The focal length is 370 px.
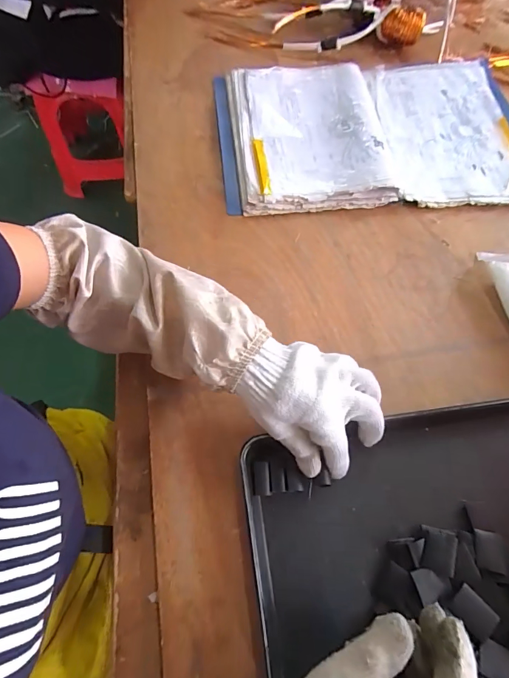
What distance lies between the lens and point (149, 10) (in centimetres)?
76.3

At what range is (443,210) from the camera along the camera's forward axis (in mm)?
521

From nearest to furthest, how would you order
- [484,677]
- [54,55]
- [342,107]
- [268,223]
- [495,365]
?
[484,677] → [495,365] → [268,223] → [342,107] → [54,55]

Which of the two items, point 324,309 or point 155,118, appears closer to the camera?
point 324,309

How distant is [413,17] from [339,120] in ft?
0.91

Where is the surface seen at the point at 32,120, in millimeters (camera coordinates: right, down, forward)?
(-1048, -1033, 1745)

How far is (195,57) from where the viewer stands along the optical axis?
66.6cm

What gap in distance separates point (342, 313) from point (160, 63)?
0.57 meters

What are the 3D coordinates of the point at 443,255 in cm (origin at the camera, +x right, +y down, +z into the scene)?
(25.2, -11.2, 49.2)

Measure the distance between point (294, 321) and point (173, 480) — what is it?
222mm

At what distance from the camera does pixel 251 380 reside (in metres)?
0.31

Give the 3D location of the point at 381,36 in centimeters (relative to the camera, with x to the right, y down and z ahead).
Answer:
(23.0, -54.8, 66.5)

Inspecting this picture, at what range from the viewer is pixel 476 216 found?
1.711 feet

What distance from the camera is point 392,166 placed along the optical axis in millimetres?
521

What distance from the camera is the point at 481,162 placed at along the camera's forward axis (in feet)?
1.84

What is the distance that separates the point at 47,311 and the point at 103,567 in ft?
0.95

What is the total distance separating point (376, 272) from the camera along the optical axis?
1.557 ft

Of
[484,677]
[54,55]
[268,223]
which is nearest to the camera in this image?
[484,677]

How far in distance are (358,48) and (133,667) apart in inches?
36.71

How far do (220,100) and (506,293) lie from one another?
0.51m

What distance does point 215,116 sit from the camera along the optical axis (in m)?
0.58

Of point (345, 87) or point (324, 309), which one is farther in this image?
point (345, 87)

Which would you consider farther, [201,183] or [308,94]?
[308,94]
